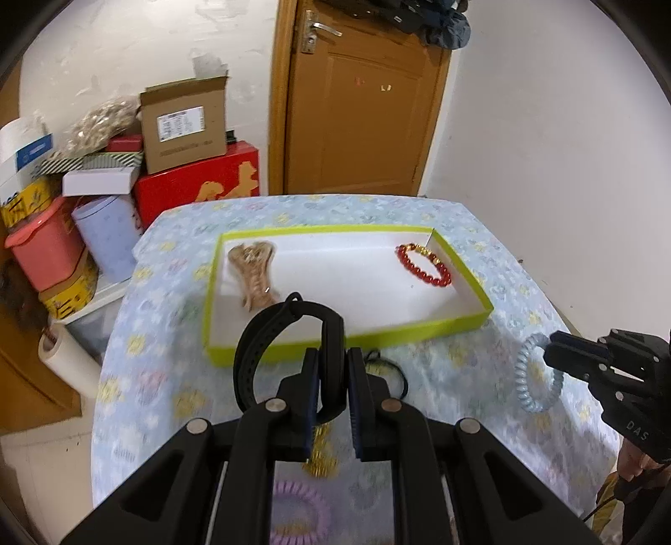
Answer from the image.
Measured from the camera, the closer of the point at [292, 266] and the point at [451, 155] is the point at [292, 266].
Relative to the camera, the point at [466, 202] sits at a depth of 1.269m.
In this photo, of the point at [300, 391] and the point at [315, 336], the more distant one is the point at [315, 336].
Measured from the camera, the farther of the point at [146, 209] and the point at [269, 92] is the point at [269, 92].
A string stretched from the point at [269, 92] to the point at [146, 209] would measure 0.572m.
